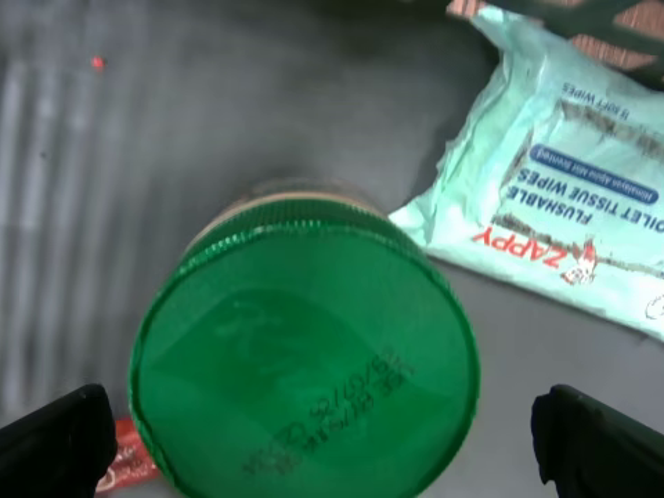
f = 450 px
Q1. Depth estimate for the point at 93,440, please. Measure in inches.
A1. 3.5 in

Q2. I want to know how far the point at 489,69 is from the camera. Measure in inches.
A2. 5.8 in

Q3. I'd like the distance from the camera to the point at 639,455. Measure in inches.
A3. 2.7 in

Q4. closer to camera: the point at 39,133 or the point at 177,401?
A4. The point at 177,401

